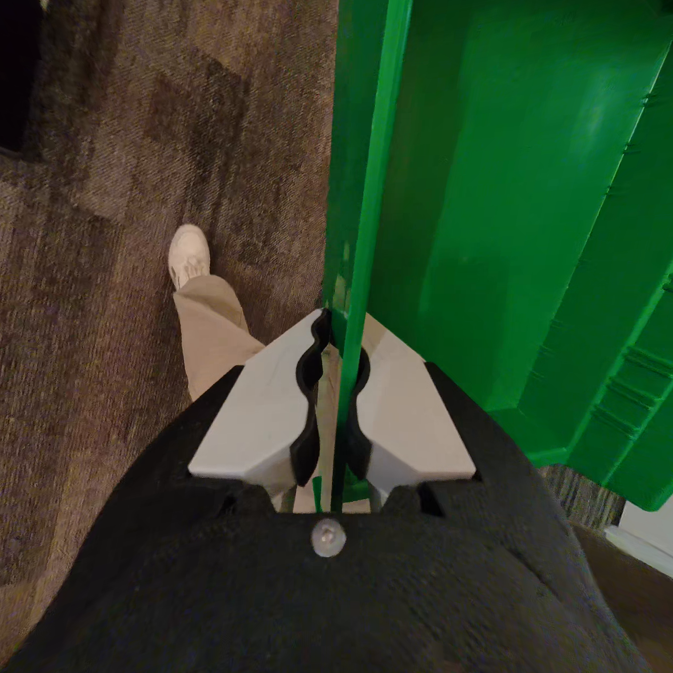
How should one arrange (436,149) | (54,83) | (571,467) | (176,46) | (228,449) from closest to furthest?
1. (228,449)
2. (436,149)
3. (571,467)
4. (54,83)
5. (176,46)

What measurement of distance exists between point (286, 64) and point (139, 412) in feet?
3.79

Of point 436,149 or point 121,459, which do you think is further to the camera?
point 121,459

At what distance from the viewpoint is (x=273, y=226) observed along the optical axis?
3.208 ft

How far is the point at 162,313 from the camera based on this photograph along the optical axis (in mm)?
850

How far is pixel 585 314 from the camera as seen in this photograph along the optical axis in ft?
0.68

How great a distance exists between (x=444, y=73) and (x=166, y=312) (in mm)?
902

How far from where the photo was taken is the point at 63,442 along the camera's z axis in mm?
778

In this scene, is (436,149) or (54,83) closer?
(436,149)

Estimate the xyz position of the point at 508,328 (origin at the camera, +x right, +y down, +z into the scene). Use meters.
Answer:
(0.129, -0.007, 0.222)

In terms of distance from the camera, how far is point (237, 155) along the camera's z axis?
0.88 meters

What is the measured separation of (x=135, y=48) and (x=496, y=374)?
107.9 centimetres

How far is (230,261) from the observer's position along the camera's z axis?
0.93 m

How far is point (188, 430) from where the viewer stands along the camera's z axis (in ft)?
0.24

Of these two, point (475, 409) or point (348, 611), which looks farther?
point (475, 409)

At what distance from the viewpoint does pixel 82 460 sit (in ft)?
2.65

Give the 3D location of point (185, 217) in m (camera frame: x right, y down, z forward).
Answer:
(-0.434, -0.342, 0.839)

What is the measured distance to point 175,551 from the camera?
0.157 feet

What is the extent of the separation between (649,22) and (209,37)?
1.04 meters

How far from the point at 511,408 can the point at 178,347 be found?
89.6 cm

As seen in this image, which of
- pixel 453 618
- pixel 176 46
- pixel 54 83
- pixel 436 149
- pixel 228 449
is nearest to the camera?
pixel 453 618

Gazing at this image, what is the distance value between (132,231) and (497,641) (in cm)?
98.5

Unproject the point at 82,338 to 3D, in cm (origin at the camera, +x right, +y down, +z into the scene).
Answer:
(-66.5, 0.4, 76.1)
